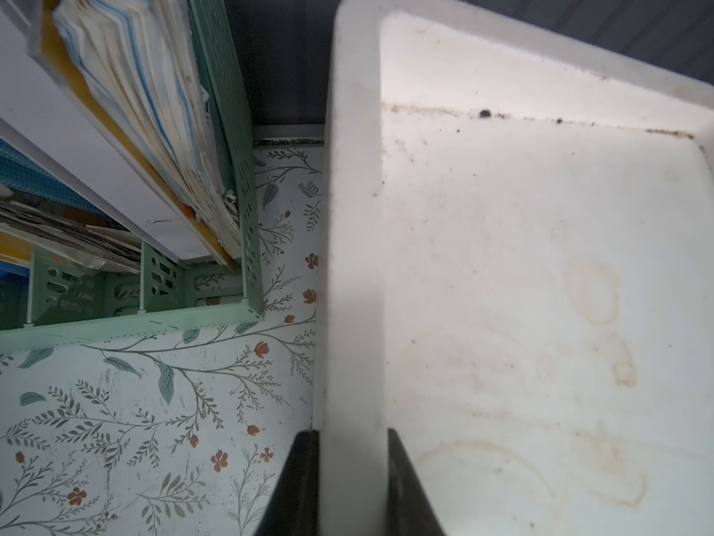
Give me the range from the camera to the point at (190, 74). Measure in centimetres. 14.8 cm
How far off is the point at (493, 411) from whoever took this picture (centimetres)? 10.8 cm
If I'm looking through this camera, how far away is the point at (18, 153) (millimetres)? 165 mm
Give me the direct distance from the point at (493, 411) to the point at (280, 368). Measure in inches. 10.1 in
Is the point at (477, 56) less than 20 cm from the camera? yep
